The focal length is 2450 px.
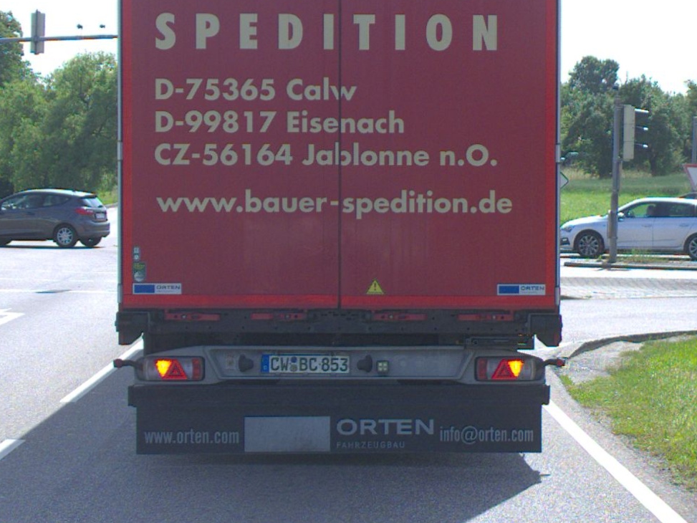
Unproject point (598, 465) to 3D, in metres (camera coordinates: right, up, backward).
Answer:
(1.48, -1.20, -14.57)

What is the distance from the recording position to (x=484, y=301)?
14.0 metres

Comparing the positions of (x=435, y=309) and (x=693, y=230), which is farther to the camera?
(x=693, y=230)

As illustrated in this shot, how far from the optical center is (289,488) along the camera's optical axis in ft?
43.5

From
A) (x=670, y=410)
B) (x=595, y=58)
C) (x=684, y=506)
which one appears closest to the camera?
(x=684, y=506)

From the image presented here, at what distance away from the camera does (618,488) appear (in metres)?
13.4

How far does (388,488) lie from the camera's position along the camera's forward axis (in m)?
13.3

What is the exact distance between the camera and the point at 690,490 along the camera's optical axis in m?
13.4

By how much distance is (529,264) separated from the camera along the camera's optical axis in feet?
45.7

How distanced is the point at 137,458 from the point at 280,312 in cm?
142

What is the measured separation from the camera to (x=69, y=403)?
60.4 feet

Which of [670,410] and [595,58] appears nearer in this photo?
[595,58]

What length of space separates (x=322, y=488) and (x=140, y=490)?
979mm

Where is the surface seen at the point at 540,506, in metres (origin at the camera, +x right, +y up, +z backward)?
(0.99, -1.26, -12.70)

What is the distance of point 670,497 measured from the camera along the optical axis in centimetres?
1304

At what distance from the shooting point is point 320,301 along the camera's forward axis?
1391cm

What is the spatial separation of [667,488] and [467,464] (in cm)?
161

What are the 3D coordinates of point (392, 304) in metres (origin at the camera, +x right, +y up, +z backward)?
(0.25, -0.24, -13.94)

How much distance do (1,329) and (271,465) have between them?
14191mm

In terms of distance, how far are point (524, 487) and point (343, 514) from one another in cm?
169

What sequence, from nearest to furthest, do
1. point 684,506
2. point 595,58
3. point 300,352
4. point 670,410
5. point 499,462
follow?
point 684,506
point 595,58
point 499,462
point 300,352
point 670,410

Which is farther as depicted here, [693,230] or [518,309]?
[693,230]

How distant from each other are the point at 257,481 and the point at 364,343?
2.74 meters
